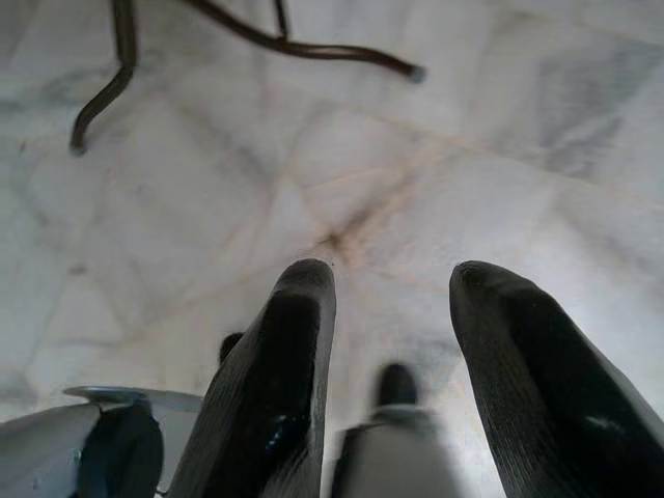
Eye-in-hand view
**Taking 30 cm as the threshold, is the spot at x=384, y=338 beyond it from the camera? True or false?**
True.

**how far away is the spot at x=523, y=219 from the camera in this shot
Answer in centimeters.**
63.7 cm.

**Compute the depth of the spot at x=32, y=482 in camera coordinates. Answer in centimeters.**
24.2 cm.

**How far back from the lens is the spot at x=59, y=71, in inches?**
33.6 in.

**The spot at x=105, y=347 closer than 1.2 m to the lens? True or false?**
True.

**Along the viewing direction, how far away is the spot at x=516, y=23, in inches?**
29.6 in.

